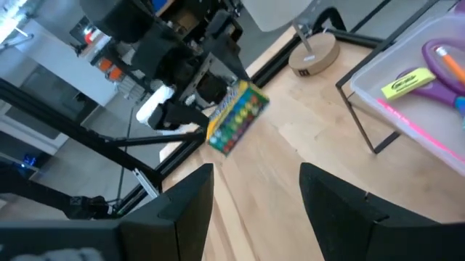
In camera coordinates, the orange pencil has a depth of 25 centimeters.
Lining my fingers up with the yellow eraser seen at (420, 76) takes a sideways move of 20 centimeters right.
The orange pencil lies to the gripper's right.
To be level with the yellow eraser seen at (420, 76), the gripper must still advance 17 centimeters.
